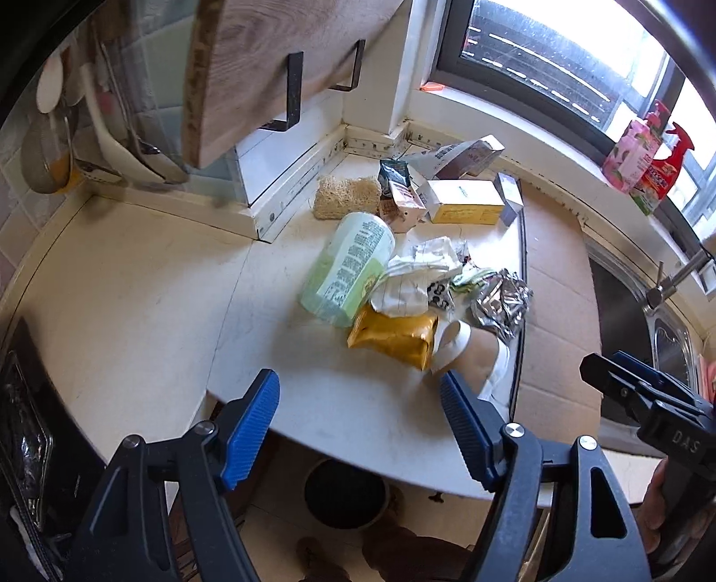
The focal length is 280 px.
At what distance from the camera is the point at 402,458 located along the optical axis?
0.222 metres

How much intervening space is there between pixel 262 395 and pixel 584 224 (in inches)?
26.91

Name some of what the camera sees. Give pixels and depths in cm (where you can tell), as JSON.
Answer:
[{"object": "green wipes pack", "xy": [349, 268], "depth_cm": 24.6}, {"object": "dark bin", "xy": [344, 492], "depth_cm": 74.1}, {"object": "stove", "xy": [27, 425]}, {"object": "yellow pouch", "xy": [394, 336], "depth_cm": 24.6}]

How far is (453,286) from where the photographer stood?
0.313m

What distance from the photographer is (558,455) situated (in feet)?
0.200

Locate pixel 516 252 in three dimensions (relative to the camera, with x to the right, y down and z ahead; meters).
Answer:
(0.242, -0.077, 0.362)

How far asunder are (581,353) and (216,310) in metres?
0.465

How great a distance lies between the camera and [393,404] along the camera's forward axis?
24.7 centimetres

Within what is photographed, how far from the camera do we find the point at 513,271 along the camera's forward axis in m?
0.341

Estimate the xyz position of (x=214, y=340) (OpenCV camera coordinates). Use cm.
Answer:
(-14.8, 3.9, 25.9)

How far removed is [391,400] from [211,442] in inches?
7.91

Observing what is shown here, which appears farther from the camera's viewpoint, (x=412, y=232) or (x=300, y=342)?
(x=412, y=232)

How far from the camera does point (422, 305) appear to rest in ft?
0.798

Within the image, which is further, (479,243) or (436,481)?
(479,243)

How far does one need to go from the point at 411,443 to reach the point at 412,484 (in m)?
0.041

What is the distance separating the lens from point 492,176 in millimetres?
460

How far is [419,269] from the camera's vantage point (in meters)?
0.244

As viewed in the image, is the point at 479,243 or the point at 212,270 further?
the point at 479,243
